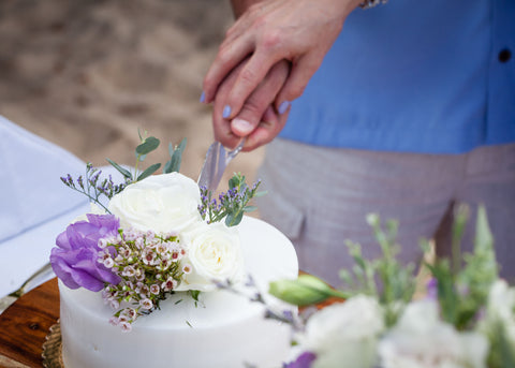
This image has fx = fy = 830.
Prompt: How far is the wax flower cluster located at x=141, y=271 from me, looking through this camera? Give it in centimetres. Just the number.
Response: 67.3

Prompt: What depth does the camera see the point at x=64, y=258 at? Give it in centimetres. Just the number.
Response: 67.8

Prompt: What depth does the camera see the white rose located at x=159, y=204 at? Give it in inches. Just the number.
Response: 27.5

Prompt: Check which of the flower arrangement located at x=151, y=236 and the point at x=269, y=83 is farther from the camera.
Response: point at x=269, y=83

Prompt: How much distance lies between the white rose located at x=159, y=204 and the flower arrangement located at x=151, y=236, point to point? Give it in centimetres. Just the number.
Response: 3.6

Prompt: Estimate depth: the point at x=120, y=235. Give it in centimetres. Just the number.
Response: 66.9

